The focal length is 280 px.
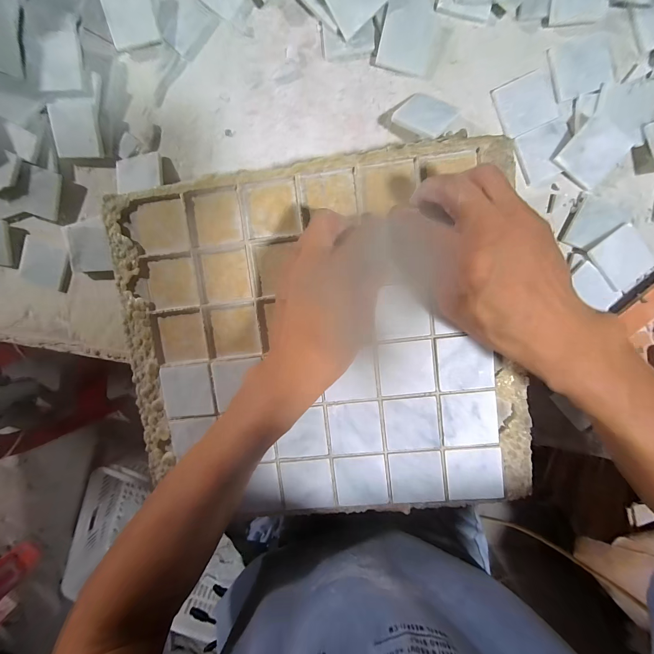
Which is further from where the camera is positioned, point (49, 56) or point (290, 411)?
point (49, 56)

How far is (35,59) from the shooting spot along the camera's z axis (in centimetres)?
26.4

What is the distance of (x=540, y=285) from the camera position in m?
0.17

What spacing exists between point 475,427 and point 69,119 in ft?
1.58

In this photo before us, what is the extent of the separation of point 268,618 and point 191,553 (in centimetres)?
7.7

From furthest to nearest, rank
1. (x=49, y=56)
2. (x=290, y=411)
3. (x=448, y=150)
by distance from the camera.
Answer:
(x=49, y=56) → (x=448, y=150) → (x=290, y=411)

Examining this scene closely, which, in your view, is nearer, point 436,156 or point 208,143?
point 436,156

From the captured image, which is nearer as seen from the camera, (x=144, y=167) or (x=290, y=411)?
(x=290, y=411)

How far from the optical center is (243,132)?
28.9 cm

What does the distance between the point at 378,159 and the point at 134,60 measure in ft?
0.90

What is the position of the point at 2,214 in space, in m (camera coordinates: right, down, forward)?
(-0.335, -0.116, 0.288)

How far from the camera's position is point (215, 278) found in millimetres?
258

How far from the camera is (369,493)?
0.26m

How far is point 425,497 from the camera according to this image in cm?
25.8

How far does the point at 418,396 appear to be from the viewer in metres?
0.25

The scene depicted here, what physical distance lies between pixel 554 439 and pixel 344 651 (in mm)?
279

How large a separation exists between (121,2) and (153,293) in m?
0.27

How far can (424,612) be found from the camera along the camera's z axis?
0.20m

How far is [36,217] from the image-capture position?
0.29 meters

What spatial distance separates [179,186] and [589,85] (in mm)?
390

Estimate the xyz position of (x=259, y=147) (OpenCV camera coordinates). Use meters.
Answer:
(-0.070, -0.187, 0.290)

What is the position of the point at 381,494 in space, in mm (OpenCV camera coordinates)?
(51, 158, 263)

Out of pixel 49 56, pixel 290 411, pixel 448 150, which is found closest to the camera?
pixel 290 411
